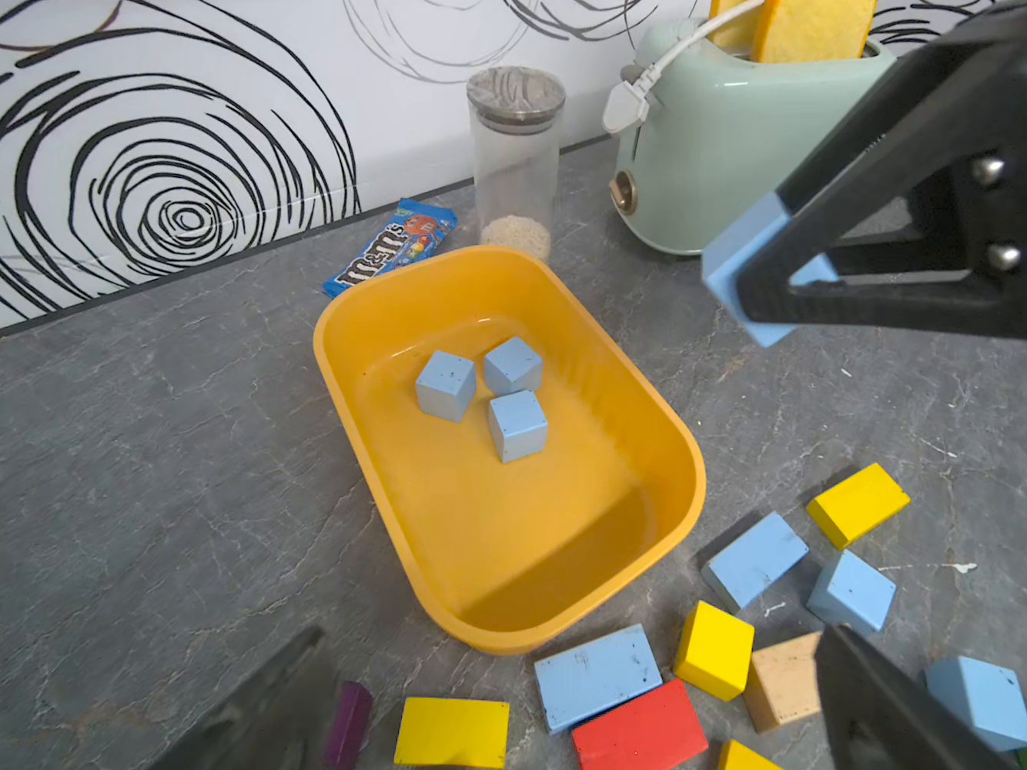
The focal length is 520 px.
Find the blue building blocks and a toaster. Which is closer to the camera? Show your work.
Blue building blocks: at (517, 425), depth ~ 32.7 cm
Toaster: at (719, 149), depth ~ 41.3 cm
Comparison: 32.7 < 41.3
Closer to the camera: blue building blocks
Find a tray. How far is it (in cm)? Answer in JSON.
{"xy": [542, 542], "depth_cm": 31.2}
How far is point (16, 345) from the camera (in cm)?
37.1
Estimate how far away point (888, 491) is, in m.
0.34
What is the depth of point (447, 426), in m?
0.36
